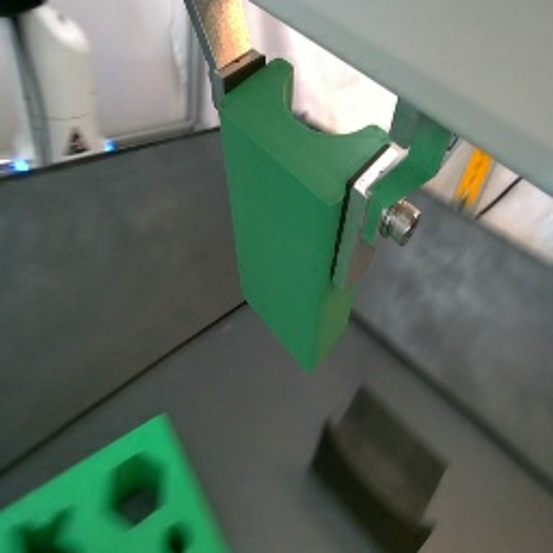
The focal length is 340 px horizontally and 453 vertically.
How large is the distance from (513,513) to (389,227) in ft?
1.52

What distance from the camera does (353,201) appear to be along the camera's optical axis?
0.338 feet

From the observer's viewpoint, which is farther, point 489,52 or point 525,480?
point 525,480

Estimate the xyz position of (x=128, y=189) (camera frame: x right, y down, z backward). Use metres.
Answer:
(-0.187, -0.089, -0.445)

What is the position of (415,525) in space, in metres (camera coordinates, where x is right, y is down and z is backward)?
(0.136, 0.173, -0.313)

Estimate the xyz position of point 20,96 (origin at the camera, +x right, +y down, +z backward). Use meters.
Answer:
(-0.382, -0.210, -0.513)

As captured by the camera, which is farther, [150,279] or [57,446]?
[150,279]

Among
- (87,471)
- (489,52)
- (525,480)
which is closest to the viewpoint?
(489,52)

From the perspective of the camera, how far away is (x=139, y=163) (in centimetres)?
45.8

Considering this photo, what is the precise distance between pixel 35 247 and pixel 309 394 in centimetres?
36.0

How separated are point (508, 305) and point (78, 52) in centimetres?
71.2

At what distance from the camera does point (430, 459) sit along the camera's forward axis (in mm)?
398

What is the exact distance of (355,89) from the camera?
0.70m

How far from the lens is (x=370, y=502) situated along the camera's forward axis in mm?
346

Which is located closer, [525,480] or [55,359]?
[55,359]

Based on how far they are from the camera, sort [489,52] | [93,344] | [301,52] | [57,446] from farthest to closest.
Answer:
[301,52]
[93,344]
[57,446]
[489,52]

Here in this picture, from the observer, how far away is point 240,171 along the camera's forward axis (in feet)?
0.44

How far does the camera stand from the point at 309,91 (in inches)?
30.52

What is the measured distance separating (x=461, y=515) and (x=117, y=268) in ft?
1.55

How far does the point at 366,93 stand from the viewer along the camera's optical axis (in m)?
0.69

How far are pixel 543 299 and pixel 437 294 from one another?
13.9cm

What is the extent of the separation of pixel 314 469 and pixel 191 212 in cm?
31.3

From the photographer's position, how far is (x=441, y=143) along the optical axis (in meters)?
0.09
